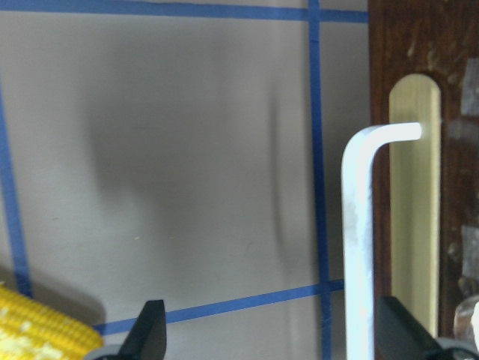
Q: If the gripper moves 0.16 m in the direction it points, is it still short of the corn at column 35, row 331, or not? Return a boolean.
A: False
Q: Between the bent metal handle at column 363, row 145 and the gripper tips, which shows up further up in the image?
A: The bent metal handle at column 363, row 145.
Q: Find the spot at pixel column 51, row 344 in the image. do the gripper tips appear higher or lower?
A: Higher.
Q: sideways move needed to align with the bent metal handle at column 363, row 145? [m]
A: Right 0.048 m.
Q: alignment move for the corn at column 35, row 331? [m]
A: Left 0.160 m, down 0.059 m.
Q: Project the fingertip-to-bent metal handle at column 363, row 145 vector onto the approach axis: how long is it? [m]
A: About 0.021 m.
